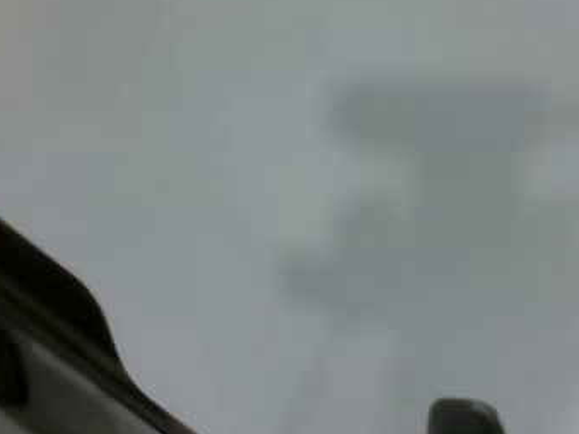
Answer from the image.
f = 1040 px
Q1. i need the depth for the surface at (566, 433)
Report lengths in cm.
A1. 51 centimetres

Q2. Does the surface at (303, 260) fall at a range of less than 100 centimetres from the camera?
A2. Yes

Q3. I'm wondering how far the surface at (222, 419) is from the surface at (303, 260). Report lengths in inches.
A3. 3 inches

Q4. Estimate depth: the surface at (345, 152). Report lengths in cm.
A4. 49 centimetres

